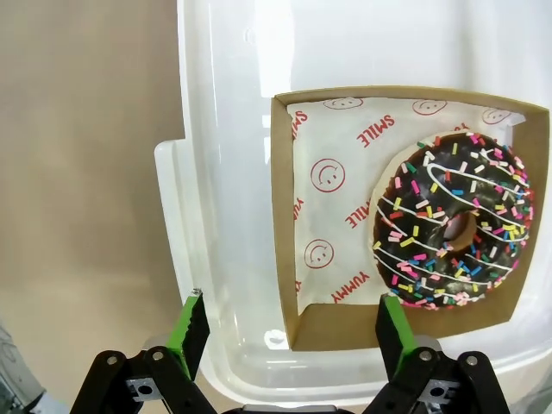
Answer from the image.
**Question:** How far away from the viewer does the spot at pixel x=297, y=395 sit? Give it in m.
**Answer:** Depth: 0.192 m.

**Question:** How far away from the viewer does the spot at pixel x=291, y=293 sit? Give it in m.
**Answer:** Depth: 0.162 m.

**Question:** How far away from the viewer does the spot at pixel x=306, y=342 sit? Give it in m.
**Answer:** Depth: 0.162 m.

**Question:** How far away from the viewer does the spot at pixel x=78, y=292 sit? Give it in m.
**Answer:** Depth: 0.204 m.

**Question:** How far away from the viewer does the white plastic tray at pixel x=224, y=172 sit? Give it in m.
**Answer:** Depth: 0.155 m.

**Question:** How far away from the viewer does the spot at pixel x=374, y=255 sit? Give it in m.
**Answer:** Depth: 0.143 m.

